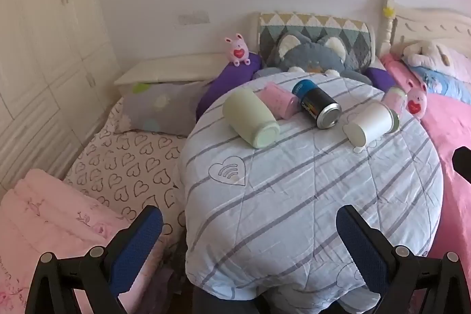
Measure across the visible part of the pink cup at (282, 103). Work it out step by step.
Real size: about 8.5 cm
Endpoints: (266, 84), (292, 115)
Size in the image = sqrt((292 - 266)^2 + (115 - 84)^2) = 40 px
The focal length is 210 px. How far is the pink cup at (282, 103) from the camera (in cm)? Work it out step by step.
Distance from the camera = focal length * real size / size in the image = 210 * 8.5 / 40 = 44.6 cm
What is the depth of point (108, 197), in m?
0.83
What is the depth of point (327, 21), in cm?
99.0
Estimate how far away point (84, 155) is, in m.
1.05
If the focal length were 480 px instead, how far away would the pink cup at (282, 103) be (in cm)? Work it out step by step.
Distance from the camera = focal length * real size / size in the image = 480 * 8.5 / 40 = 102.0 cm
